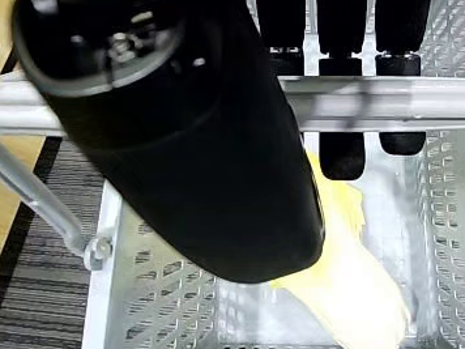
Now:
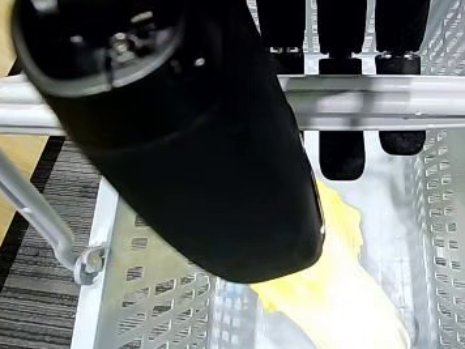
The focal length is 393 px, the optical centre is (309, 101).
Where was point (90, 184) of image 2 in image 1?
[94, 173]
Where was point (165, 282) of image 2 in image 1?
[172, 264]
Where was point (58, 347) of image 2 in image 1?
[69, 335]
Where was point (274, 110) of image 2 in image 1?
on the gripper
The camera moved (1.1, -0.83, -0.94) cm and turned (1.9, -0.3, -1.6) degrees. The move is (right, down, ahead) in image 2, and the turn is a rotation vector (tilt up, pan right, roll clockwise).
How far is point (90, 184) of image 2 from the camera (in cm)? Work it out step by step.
Match in image 1: (94, 173)
Lens distortion: small
With the camera's turn undone = (94, 173) rotated by (-1.9, 0.3, 1.6) degrees = (93, 180)
Parallax in y = 180 - 184 = -4 px, too small to triangulate
Depth by eye ≈ 64.2 cm
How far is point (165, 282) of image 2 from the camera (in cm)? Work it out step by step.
Match in image 1: (172, 264)
Lens distortion: small
With the camera's turn undone = (172, 264) rotated by (-1.9, 0.3, 1.6) degrees = (168, 275)
Parallax in y = 275 - 282 = -7 px, too small to triangulate
Depth by eye ≈ 33.2 cm
